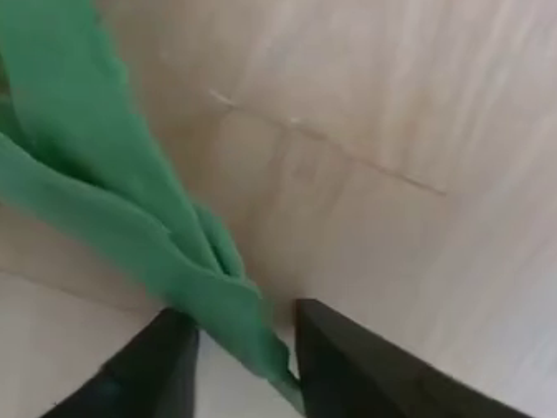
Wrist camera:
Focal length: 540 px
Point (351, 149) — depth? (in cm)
8.9 centimeters.
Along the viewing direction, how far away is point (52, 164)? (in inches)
2.9 inches.
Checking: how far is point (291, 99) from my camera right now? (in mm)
83 millimeters.
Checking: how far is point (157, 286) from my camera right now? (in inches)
3.4 inches.
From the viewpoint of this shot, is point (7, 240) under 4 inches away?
Yes.
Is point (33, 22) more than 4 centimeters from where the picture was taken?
Yes.
